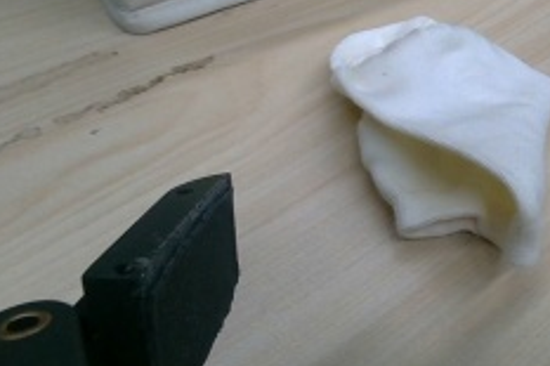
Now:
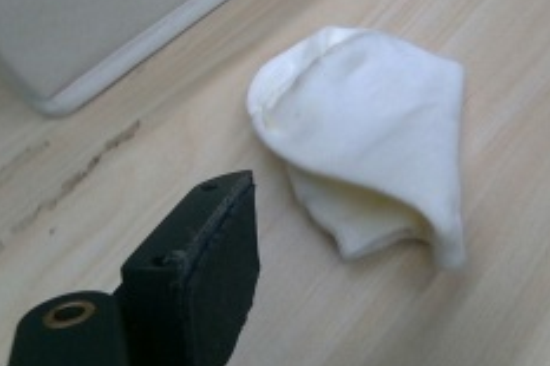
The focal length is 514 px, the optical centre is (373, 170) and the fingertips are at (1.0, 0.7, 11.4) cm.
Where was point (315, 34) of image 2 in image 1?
[410, 20]
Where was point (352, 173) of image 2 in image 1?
[437, 134]
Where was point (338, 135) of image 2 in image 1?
[425, 101]
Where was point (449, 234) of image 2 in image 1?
[533, 220]
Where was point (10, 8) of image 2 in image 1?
out of view
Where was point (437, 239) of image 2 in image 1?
[518, 223]
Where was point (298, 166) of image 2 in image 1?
[377, 117]
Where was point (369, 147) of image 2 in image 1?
[456, 120]
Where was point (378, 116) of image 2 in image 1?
[468, 98]
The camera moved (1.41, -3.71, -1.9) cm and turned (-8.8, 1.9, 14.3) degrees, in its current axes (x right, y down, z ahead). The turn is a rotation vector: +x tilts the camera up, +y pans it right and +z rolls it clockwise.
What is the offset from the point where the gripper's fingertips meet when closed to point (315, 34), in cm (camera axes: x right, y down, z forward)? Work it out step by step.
In image 1: (410, 20)
Lens distortion: small
Corrected for the turn = (410, 20) rotated by (8.8, -1.9, -14.3) degrees = (344, -72)
Parallax in y = -72 - 34 = -106 px
Pixels from centre = -72 - 170 = -242 px
Depth = (focal length × move down - pixels from centre × move ahead) / parallax = (514 × (-3.71) - (-242) × (-1.9)) / (-106) = (-1906.94 - 459.8) / (-106) = -2366.74 / (-106) = 22.3 cm
Right of the camera = (x - centre x) × depth / focal length = (315 - 373) × 22.3 / 514 = -2.5 cm
Down from the camera = (y - centre y) × depth / focal length = (34 - 170) × 22.3 / 514 = -5.9 cm
From the fingertips = (right, down, depth) - fingertips = (-2.5, -5.9, 22.3) - (1.0, 0.7, 11.4) = (-3.5, -6.6, 10.9) cm
Would the fingertips close on that exact spot? no
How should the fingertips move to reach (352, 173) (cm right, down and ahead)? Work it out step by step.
In image 1: (437, 134)
Lens distortion: small
Corrected for the turn = (437, 134) rotated by (8.8, -1.9, -14.3) degrees = (400, 41)
Parallax in y = 41 - 173 = -132 px
Pixels from centre = 41 - 170 = -129 px
Depth = (focal length × move down - pixels from centre × move ahead) / parallax = (514 × (-3.71) - (-129) × (-1.9)) / (-132) = (-1906.94 - 245.1) / (-132) = -2152.04 / (-132) = 16.3 cm
Right of the camera = (x - centre x) × depth / focal length = (352 - 373) × 16.3 / 514 = -0.7 cm
Down from the camera = (y - centre y) × depth / focal length = (173 - 170) × 16.3 / 514 = 0.1 cm
From the fingertips = (right, down, depth) - fingertips = (-0.7, 0.1, 16.3) - (1.0, 0.7, 11.4) = (-1.7, -0.6, 4.9) cm
Would the fingertips close on that exact spot? no
